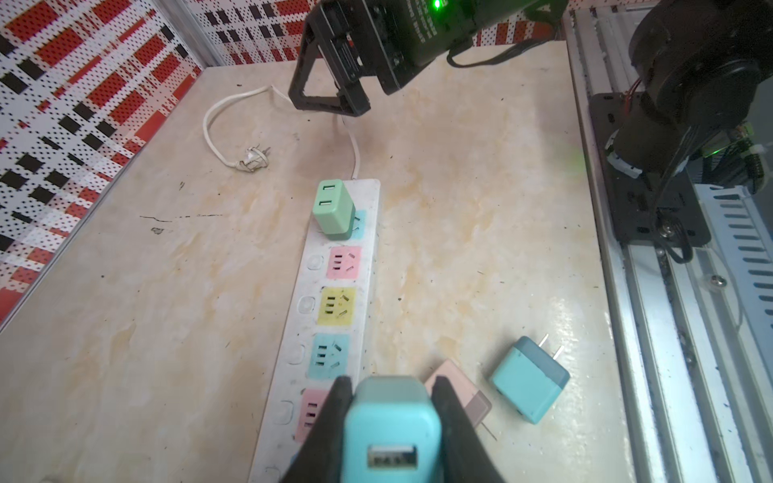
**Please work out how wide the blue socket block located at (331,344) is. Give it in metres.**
0.033 metres

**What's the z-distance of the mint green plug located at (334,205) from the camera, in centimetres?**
25.1 centimetres

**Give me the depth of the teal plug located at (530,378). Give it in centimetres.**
20.6 centimetres

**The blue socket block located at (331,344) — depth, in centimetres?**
24.0 centimetres

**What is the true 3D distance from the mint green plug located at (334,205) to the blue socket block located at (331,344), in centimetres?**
11.7 centimetres

